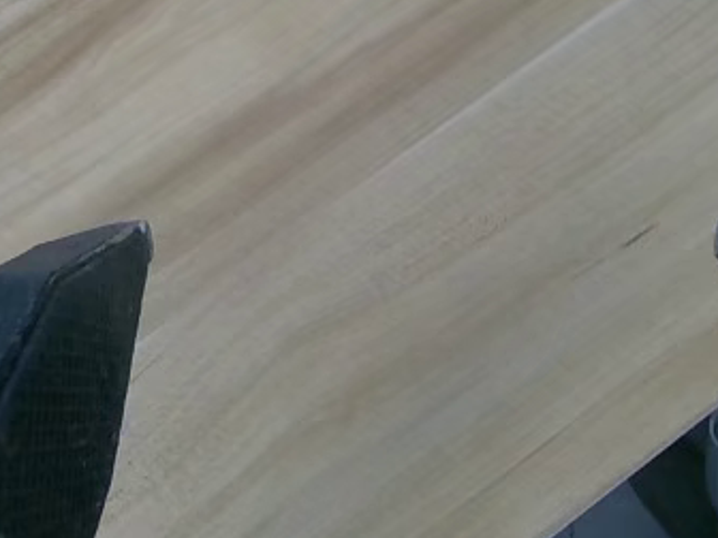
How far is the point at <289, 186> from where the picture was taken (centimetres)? 23.3 cm from the camera.
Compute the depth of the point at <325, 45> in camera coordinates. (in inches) 9.4 in.
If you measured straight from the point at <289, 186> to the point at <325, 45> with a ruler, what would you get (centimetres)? Around 4.3 cm.
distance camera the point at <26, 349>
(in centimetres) Its depth is about 7.0 cm.
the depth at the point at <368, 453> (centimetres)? Looks like 21.5 cm.
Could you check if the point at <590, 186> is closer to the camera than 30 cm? yes
